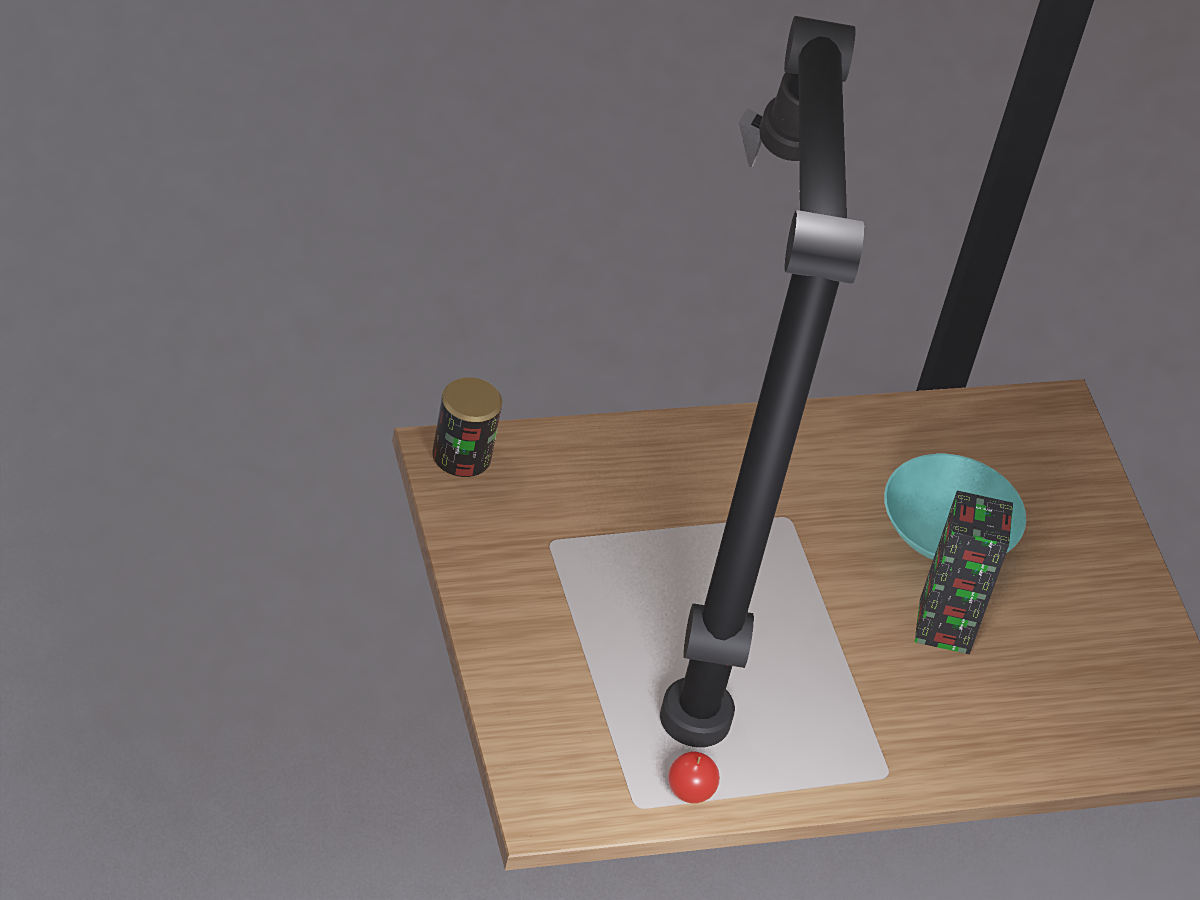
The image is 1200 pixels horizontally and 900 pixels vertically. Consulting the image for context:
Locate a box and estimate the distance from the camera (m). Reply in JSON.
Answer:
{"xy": [963, 572], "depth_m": 4.151}

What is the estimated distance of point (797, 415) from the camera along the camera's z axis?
3722 mm

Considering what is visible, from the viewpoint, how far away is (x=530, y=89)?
6.25 m

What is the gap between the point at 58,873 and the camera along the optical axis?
16.262 feet

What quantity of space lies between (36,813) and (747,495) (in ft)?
5.32

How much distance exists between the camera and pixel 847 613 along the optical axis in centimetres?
426.9

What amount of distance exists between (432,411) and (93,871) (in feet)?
3.50

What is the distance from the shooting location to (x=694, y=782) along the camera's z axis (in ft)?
13.11

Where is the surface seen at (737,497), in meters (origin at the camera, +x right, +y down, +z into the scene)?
(0.150, 0.052, 3.824)

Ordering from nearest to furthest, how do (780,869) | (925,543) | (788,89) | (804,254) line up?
(804,254), (788,89), (925,543), (780,869)

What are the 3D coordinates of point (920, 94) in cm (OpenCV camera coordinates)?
(58.6, -65.0, 640.0)

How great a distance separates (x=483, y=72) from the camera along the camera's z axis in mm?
6257

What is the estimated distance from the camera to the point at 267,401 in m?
5.63

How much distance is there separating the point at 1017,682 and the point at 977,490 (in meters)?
0.29

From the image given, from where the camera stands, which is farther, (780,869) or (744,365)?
(744,365)

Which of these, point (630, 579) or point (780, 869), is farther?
point (780, 869)

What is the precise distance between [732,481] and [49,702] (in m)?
1.29

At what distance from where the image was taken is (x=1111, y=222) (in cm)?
624.2
